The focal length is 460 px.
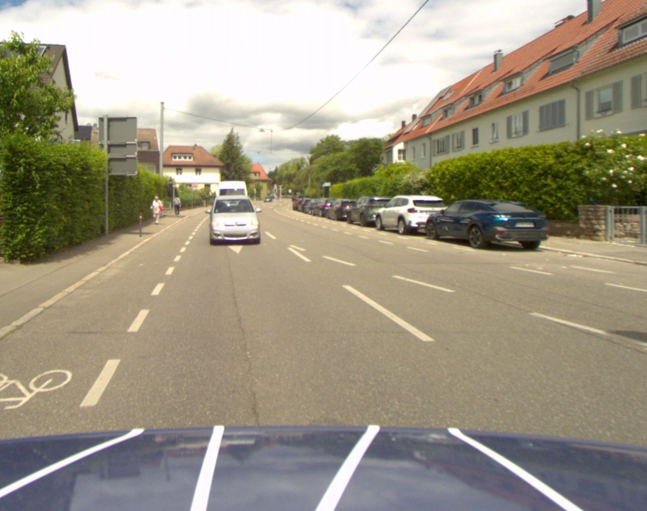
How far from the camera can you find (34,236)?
30.3 ft

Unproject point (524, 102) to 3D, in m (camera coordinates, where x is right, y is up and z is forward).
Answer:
(12.55, 10.14, 32.62)

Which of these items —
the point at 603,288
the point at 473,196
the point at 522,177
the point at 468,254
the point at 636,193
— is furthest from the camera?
the point at 473,196

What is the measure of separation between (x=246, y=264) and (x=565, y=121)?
2478 centimetres

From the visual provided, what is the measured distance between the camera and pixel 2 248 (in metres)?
8.99

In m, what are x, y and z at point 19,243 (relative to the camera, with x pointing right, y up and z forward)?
(-6.68, 0.19, 8.91)

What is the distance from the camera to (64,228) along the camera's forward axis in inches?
423

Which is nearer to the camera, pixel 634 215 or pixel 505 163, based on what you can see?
pixel 634 215

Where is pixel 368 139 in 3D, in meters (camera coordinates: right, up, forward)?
(4.12, 12.31, 49.45)

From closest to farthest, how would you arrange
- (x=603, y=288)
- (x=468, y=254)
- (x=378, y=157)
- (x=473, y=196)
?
(x=603, y=288) → (x=468, y=254) → (x=473, y=196) → (x=378, y=157)

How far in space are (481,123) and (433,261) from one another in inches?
1134

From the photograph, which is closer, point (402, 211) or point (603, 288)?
point (603, 288)

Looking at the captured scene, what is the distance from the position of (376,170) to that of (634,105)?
25689mm

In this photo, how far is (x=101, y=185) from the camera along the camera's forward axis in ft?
48.0

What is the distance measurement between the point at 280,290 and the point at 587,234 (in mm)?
12166

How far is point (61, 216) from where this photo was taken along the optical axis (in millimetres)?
10950

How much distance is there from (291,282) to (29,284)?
5.14 m

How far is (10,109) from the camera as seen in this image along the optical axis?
9.09 metres

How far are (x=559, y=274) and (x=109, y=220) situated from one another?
1419 centimetres

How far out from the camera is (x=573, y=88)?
2833cm

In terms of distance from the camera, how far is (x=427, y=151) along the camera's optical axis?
48.0 metres

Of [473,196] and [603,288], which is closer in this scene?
[603,288]

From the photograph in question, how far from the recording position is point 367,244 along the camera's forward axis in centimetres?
1672
